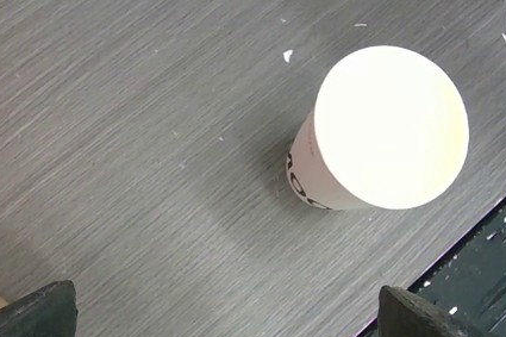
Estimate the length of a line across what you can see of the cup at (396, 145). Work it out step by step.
True span ~ 8.6 cm
Edges: (314, 105), (456, 174)
Apparent span = sqrt((456 - 314)**2 + (174 - 105)**2) = 158 px
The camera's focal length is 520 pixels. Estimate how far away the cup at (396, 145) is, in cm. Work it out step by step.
Depth = focal length * true span / apparent span = 520 * 8.6 / 158 = 28.3 cm
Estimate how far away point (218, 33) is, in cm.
37.8
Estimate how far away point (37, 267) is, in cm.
34.3
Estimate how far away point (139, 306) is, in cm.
35.2
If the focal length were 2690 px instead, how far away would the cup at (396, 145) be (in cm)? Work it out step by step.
Depth = focal length * true span / apparent span = 2690 * 8.6 / 158 = 146.4 cm
